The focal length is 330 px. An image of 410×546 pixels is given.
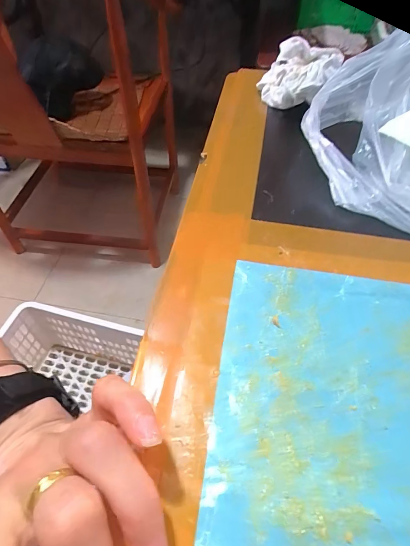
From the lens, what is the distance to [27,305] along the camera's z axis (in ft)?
2.64

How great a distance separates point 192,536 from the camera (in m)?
0.14

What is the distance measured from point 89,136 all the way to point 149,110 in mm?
680

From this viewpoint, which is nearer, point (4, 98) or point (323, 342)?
point (323, 342)

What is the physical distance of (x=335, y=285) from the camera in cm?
21.3

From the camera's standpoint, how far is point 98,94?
112.8 centimetres

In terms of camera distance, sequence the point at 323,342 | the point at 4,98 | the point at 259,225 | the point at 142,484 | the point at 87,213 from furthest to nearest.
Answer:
the point at 87,213, the point at 4,98, the point at 259,225, the point at 323,342, the point at 142,484

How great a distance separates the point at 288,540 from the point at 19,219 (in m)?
2.02

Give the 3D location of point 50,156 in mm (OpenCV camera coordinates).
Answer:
(-444, -335, 956)

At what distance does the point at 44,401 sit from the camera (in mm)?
218

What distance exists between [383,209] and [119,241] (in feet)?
3.39

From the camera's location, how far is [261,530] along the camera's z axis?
0.449 feet

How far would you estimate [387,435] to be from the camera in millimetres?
160

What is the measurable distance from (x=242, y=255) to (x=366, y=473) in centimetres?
13.8

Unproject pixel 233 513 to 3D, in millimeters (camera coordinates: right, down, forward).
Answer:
(12, 101, 140)

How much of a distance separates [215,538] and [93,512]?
56 millimetres

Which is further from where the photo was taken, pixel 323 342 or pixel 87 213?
pixel 87 213

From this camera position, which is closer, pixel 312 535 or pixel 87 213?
pixel 312 535

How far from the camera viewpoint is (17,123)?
849 millimetres

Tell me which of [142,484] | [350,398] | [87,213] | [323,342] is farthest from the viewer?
[87,213]

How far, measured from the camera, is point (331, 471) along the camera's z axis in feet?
0.49

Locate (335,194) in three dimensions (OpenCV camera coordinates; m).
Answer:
(0.103, -0.062, 0.262)

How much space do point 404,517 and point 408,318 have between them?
0.341 ft
